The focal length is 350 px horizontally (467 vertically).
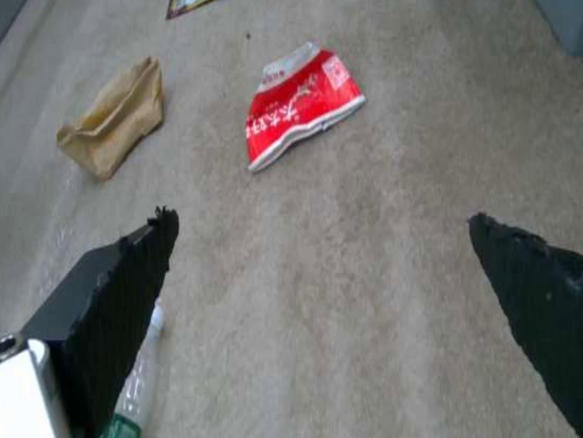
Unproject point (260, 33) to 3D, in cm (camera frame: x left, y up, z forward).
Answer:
(5.6, 25.0, 62.3)

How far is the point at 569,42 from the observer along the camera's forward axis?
39.0 centimetres

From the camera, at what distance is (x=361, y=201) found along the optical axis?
401mm

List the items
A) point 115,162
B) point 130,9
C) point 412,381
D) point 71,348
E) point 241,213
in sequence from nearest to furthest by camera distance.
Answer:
1. point 71,348
2. point 412,381
3. point 241,213
4. point 115,162
5. point 130,9

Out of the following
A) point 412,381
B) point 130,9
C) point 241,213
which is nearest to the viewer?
point 412,381

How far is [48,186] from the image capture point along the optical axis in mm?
623

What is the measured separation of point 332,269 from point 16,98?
2.849 ft

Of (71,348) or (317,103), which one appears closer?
(71,348)

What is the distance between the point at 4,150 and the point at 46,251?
1.065ft

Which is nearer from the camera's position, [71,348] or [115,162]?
[71,348]

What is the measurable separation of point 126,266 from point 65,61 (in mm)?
946

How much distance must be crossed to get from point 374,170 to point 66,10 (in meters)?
1.01

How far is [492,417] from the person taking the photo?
27.4 centimetres

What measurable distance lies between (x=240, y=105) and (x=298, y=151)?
0.14m

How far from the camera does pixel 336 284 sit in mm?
367

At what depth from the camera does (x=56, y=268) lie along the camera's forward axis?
0.52 meters

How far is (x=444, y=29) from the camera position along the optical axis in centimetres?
48.0

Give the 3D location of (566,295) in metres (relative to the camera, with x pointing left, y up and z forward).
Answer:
(-0.066, -0.014, 0.081)

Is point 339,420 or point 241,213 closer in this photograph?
point 339,420

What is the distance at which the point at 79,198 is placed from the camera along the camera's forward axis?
577 mm

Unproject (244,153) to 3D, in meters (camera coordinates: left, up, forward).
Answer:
(0.067, 0.071, 0.499)

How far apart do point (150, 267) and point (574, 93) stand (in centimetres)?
46.1

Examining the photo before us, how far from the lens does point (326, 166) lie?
0.44 metres
